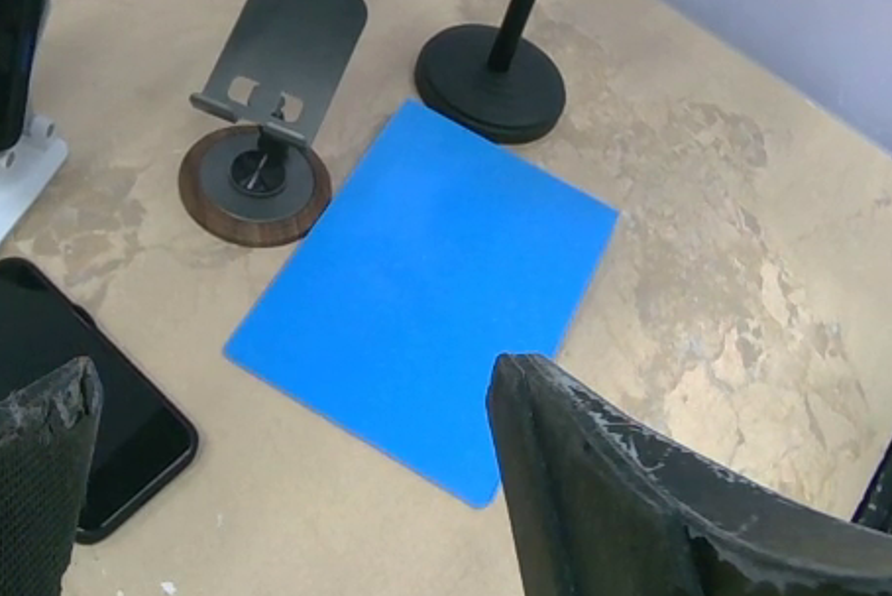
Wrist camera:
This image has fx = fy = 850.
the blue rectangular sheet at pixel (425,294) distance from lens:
49.6 centimeters
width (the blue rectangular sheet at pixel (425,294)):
14.9 centimeters
